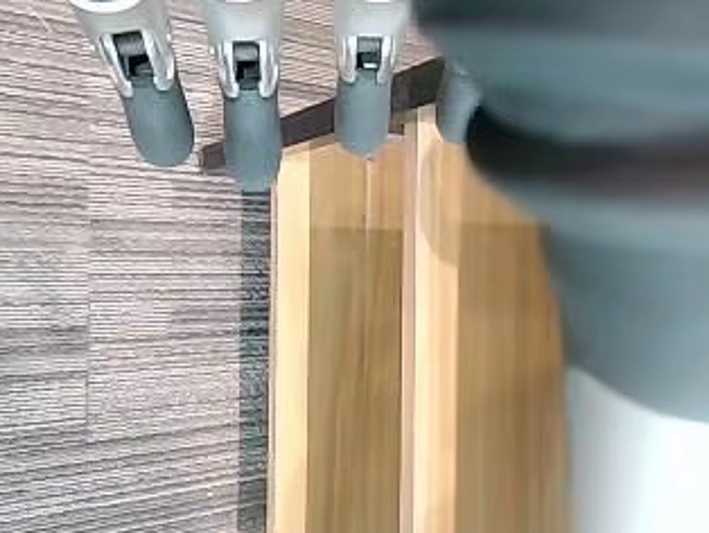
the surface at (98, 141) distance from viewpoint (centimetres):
52.6
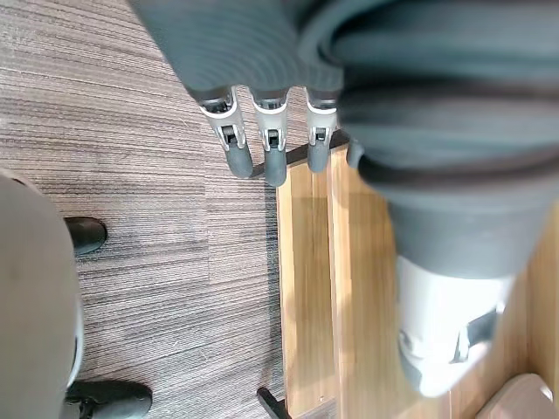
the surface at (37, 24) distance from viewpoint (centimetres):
40.5
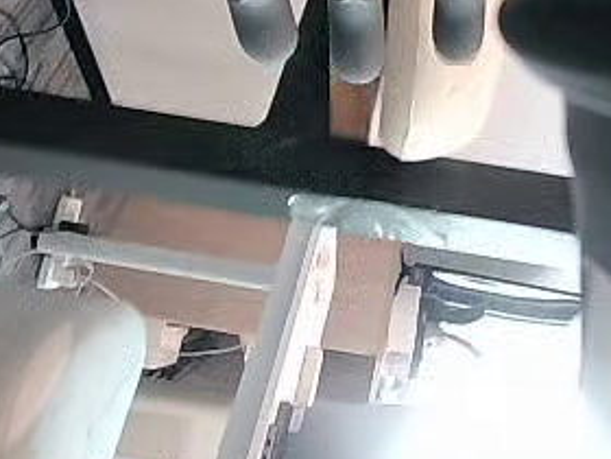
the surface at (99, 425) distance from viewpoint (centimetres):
99.6
